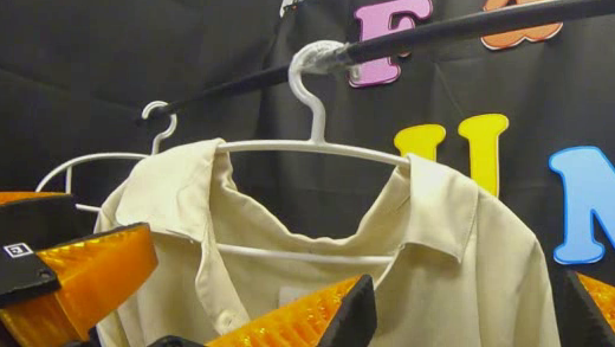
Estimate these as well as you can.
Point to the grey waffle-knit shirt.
not found
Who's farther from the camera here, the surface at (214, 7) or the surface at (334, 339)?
the surface at (214, 7)
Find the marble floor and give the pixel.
no marble floor in this image
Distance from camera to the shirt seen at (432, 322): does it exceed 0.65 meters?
no
